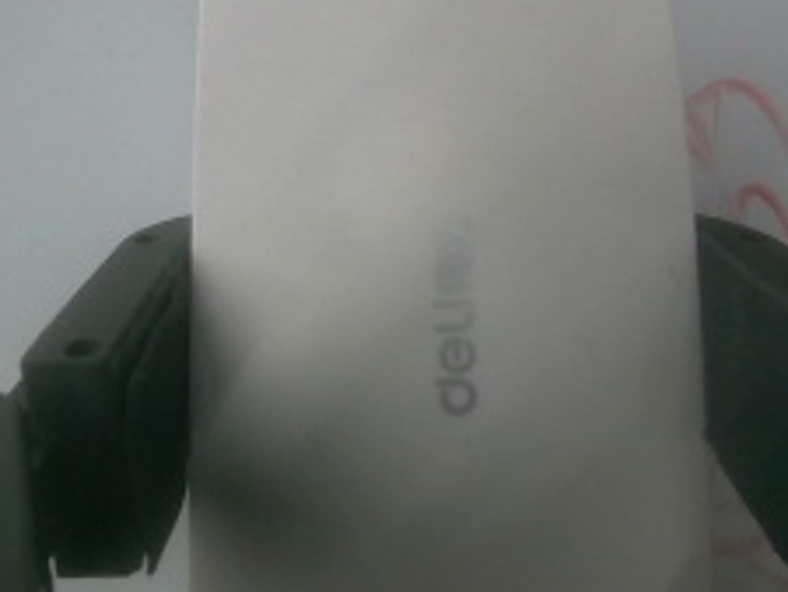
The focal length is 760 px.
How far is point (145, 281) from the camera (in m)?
0.08
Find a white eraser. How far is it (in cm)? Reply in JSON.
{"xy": [453, 478], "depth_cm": 8.5}
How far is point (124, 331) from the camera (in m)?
0.07
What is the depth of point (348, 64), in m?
0.09
